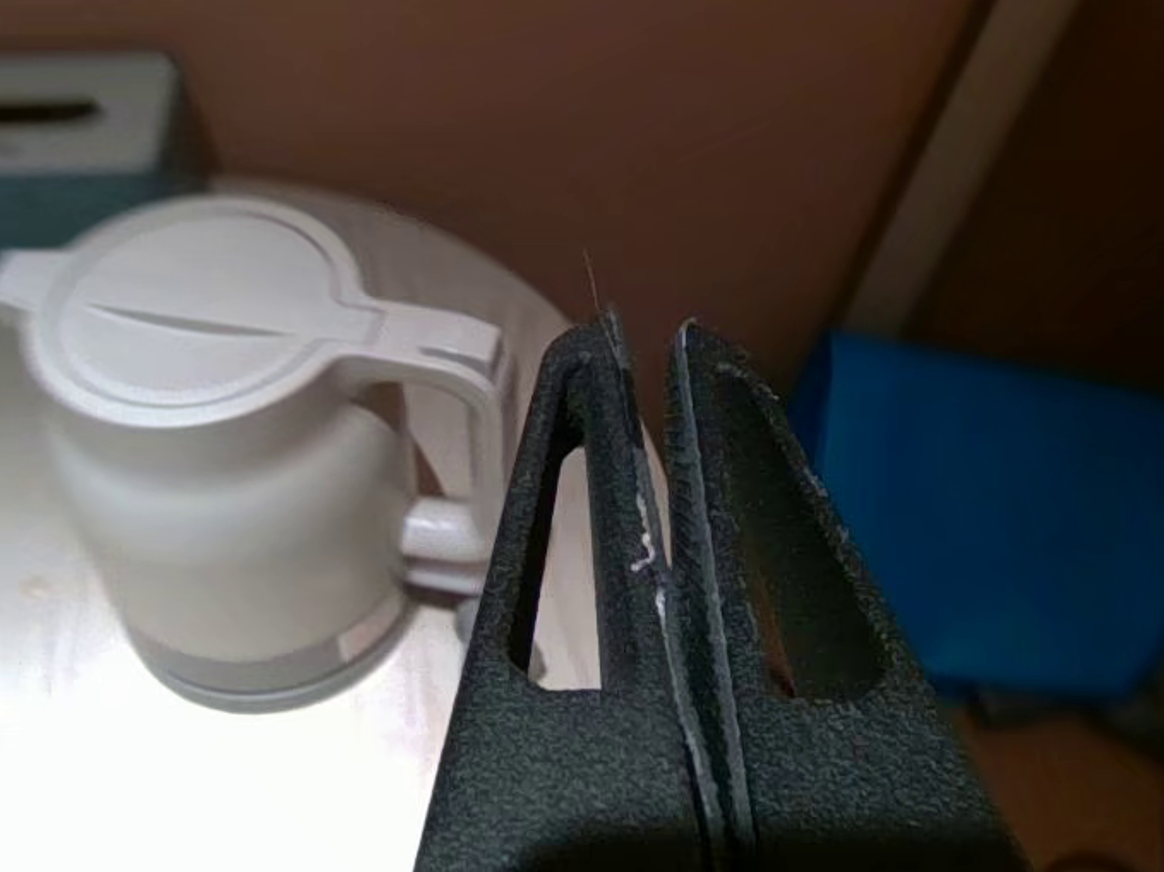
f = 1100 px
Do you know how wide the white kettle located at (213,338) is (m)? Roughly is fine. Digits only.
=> 0.18
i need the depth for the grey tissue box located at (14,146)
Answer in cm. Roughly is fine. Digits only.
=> 62
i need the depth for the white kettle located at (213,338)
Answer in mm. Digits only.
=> 385
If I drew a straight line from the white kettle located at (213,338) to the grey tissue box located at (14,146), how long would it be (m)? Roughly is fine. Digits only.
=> 0.32
